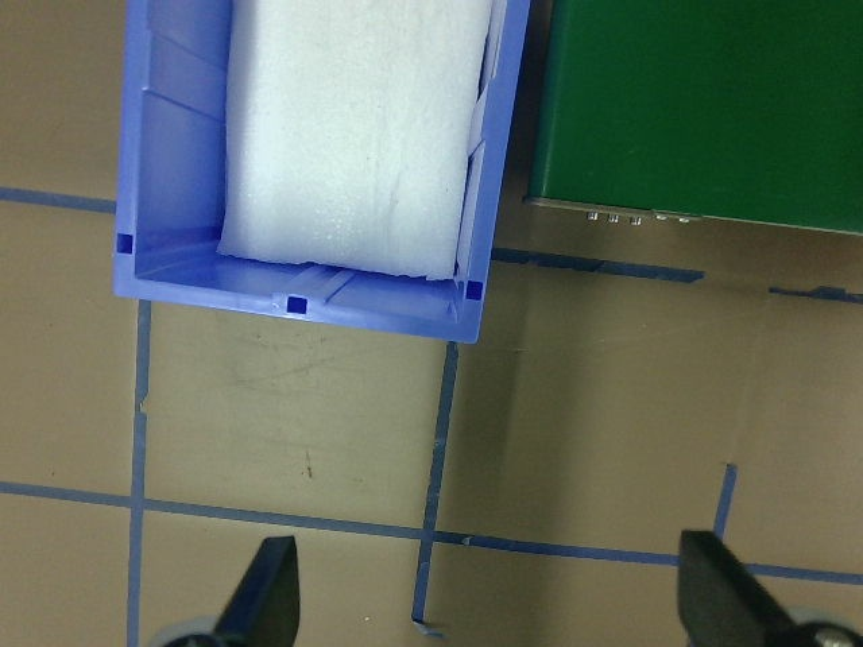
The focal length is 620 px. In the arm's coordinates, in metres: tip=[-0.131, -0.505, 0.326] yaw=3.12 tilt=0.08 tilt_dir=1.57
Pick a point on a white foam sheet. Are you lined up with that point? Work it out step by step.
White foam sheet: pixel (352, 93)
Where the gripper would land: (450, 322)
Error right in the picture ~ -0.066 m
Error up in the picture ~ 0.163 m
Picture right, in the arm's axes = (cos(yaw), sin(yaw)) = (cos(3.12), sin(3.12)) = (-1.000, 0.022)
Picture up, in the arm's axes = (-sin(yaw), cos(yaw)) = (-0.022, -1.000)
Move = error right * picture right + error up * picture up = -0.066 * (-1.000, 0.022) + 0.163 * (-0.022, -1.000) = (0.062, -0.164) m
Goal = tip + move = (-0.131, -0.505) + (0.062, -0.164) = (-0.069, -0.669) m
Distance to move = sqrt(0.062**2 + (-0.164)**2) = 0.175 m
Lined up (within 0.02 m)? 0.175 >= 0.02, so no
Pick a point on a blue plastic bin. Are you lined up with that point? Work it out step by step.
Blue plastic bin: pixel (171, 138)
Where the gripper would land: (450, 322)
Error right in the picture ~ -0.161 m
Error up in the picture ~ 0.128 m
Picture right, in the arm's axes = (cos(yaw), sin(yaw)) = (cos(3.12), sin(3.12)) = (-1.000, 0.022)
Picture up, in the arm's axes = (-sin(yaw), cos(yaw)) = (-0.022, -1.000)
Move = error right * picture right + error up * picture up = -0.161 * (-1.000, 0.022) + 0.128 * (-0.022, -1.000) = (0.158, -0.132) m
Goal = tip + move = (-0.131, -0.505) + (0.158, -0.132) = (0.027, -0.637) m
Distance to move = sqrt(0.158**2 + (-0.132)**2) = 0.206 m
Lined up (within 0.02 m)? 0.206 >= 0.02, so no
